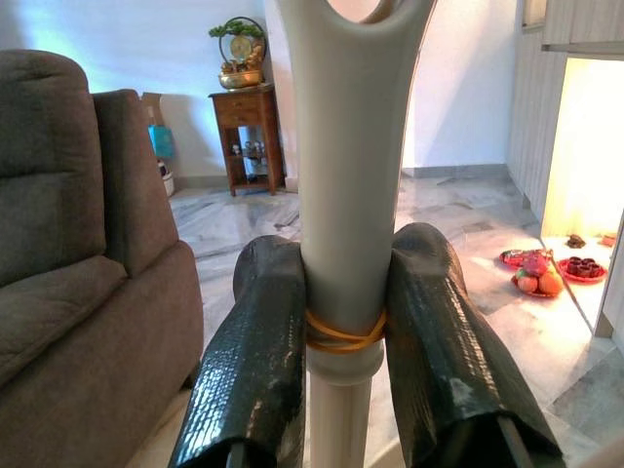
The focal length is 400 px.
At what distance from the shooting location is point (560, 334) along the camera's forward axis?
1164 mm

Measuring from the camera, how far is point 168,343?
915 millimetres

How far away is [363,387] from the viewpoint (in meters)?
0.113

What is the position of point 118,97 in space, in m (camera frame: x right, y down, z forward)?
(-0.417, -0.287, 0.837)

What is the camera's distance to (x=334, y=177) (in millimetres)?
72

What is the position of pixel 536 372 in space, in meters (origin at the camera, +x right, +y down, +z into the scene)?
(0.588, 0.371, 1.053)

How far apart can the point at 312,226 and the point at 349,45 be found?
0.114ft

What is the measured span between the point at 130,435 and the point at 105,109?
679 mm

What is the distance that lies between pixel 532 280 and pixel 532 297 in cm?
5.9

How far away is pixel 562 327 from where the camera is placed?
1193 millimetres

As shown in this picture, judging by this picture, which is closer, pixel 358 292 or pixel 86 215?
pixel 358 292

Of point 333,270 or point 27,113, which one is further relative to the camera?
point 27,113

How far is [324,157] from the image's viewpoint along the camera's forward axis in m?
0.072

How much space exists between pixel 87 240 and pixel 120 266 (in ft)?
0.264

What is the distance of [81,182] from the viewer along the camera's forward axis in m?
0.774

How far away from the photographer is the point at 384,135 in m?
0.071

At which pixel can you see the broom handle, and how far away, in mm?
(353, 195), 74 mm

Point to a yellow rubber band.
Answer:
[343, 336]

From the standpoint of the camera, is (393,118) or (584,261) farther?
(584,261)
